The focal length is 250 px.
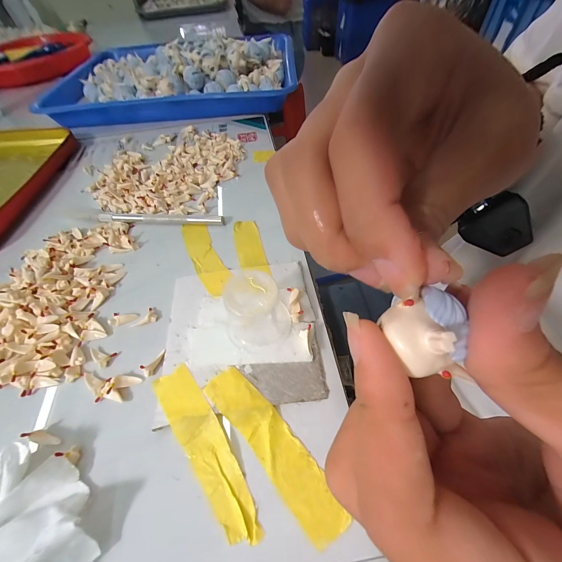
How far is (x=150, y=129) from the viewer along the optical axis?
0.317m

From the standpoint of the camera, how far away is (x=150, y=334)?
0.516 feet

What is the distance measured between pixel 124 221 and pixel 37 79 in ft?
1.538

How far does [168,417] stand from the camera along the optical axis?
0.127 m

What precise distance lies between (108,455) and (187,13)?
106.0cm

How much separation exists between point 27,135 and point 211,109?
0.223 m

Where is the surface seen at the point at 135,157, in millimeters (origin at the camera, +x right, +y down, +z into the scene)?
(-157, -134, 269)

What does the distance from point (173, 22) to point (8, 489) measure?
1.100m

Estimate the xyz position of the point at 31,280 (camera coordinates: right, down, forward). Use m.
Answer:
(-0.176, 0.000, 0.175)

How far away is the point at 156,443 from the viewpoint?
123mm

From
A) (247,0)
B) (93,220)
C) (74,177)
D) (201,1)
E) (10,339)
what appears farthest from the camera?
(247,0)

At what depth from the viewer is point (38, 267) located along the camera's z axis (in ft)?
0.599

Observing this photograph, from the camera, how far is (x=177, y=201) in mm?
226

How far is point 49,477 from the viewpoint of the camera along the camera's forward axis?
112 millimetres

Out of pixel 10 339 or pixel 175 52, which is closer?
pixel 10 339

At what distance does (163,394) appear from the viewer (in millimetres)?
134

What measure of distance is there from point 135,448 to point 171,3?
45.45 inches

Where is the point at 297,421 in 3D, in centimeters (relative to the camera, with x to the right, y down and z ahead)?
(0.8, 7.1, 12.6)

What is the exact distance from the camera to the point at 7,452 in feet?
0.378

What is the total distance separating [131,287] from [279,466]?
14.9cm

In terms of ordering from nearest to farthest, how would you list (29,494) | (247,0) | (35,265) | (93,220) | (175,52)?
(29,494)
(35,265)
(93,220)
(175,52)
(247,0)

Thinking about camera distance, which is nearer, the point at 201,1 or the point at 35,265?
the point at 35,265
